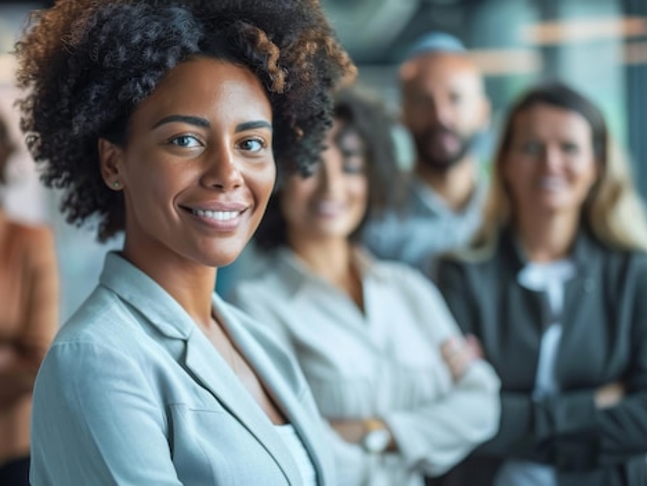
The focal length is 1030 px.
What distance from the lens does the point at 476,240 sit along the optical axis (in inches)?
126

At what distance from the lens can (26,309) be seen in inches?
124

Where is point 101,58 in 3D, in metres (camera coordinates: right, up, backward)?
(-0.32, 0.27, -1.48)

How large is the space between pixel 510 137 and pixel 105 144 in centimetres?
185

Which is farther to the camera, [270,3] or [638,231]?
[638,231]

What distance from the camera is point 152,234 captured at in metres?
1.51

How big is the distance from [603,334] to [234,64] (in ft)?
5.88

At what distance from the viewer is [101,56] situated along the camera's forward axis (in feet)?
4.84

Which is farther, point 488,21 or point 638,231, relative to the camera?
point 488,21

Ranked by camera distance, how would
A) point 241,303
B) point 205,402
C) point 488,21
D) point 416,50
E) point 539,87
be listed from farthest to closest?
point 488,21 → point 416,50 → point 539,87 → point 241,303 → point 205,402

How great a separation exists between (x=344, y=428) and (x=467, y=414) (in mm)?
351

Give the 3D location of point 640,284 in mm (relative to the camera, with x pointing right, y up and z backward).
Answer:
(914, -120, -3013)

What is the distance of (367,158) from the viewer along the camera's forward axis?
2.90 m

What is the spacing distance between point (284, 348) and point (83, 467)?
1.81ft

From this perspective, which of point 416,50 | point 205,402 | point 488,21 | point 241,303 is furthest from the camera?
point 488,21

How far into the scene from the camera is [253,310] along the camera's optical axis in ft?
8.71

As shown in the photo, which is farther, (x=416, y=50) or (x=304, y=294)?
(x=416, y=50)

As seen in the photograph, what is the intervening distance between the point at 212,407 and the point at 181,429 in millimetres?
73

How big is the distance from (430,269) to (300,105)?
158 cm

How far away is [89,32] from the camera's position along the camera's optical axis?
1.46 meters

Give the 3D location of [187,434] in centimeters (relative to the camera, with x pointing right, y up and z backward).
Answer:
(-18, -25, -135)

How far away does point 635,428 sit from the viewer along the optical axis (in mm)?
2838

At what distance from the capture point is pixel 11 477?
3.04 meters
